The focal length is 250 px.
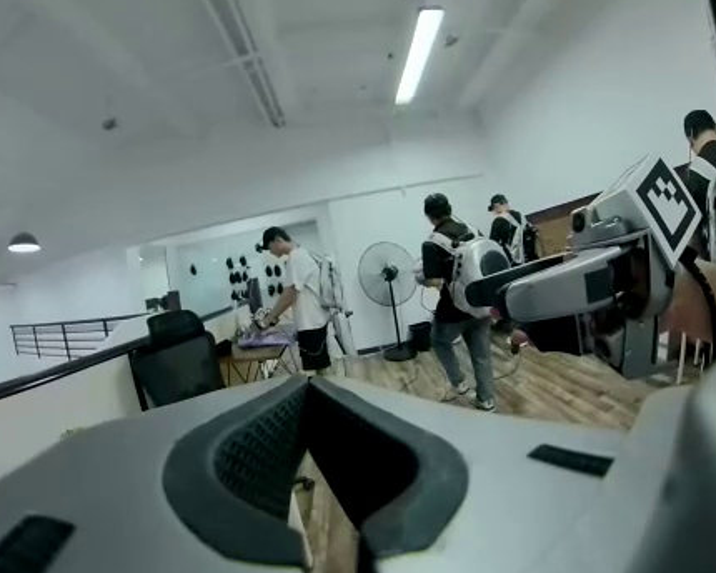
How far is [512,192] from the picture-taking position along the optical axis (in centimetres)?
321.0

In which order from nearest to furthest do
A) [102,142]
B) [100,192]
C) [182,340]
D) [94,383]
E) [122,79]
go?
[94,383], [182,340], [122,79], [102,142], [100,192]

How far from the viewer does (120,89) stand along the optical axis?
58.35 inches

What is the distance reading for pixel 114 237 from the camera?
9.560ft

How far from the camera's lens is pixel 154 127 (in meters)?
2.36

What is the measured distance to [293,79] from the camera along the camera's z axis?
2.31 meters

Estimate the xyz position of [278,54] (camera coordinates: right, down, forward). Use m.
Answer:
(-0.668, -2.266, 1.756)

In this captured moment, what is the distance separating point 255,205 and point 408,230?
213.2cm

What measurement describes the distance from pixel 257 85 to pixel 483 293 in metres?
3.22

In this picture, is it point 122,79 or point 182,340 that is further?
point 122,79

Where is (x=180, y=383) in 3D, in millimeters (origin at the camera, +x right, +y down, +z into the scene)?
(-888, 541, 1075)

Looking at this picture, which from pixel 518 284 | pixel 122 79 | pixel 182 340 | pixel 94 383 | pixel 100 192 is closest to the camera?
pixel 518 284

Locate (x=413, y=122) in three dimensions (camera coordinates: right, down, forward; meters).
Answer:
(0.895, -2.318, 3.213)

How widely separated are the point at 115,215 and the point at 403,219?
4.63 meters

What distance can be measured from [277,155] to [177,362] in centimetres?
300.9

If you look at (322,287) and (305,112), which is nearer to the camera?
(322,287)

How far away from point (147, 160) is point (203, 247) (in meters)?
2.44

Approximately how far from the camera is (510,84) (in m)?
2.50

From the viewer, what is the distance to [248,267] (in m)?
5.11

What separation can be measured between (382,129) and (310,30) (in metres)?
1.70

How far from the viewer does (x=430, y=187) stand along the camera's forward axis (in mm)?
3334

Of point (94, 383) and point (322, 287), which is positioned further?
point (322, 287)

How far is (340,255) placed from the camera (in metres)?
3.31
